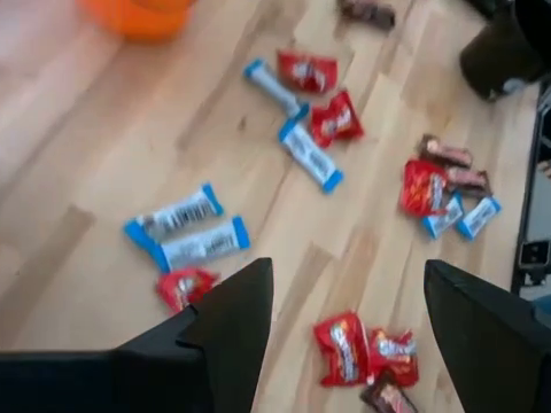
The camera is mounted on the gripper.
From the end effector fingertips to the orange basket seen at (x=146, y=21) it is 36.1 cm.
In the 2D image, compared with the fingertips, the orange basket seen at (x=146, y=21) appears higher.
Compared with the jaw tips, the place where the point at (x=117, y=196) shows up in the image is higher.
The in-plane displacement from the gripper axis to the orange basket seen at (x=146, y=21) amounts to 17.5 cm to the left and 10.5 cm up.
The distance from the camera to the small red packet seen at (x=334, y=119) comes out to 45.9 cm.
